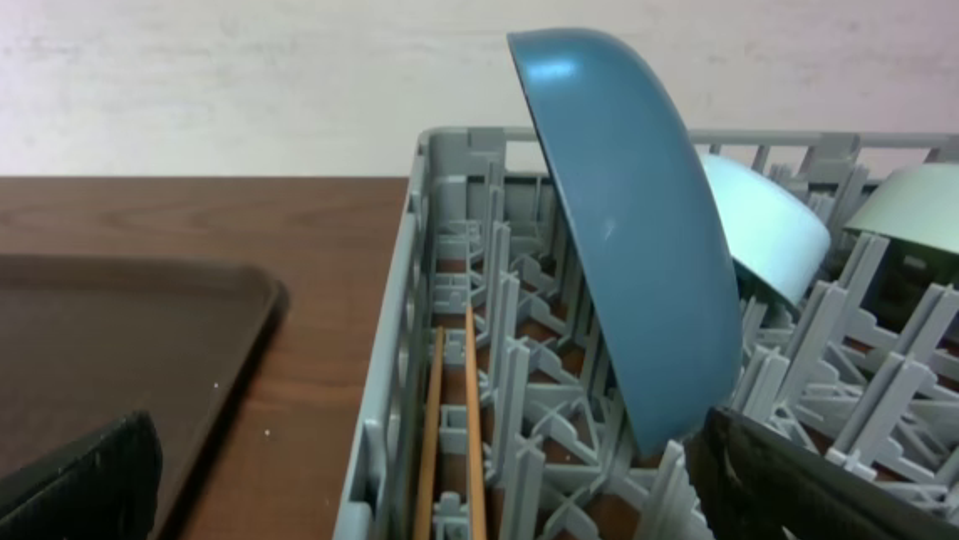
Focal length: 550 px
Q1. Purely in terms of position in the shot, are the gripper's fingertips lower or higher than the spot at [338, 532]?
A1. higher

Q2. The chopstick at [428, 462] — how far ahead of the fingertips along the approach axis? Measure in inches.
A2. 5.1

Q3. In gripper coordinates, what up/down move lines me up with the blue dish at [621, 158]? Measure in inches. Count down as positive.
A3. -1.1

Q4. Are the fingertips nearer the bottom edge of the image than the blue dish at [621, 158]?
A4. yes

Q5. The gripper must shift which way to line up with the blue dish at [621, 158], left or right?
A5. right

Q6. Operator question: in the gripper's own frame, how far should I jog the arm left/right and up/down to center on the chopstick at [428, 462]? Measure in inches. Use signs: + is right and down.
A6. (0.2, 5.2)

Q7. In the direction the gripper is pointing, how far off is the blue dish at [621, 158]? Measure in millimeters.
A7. 100

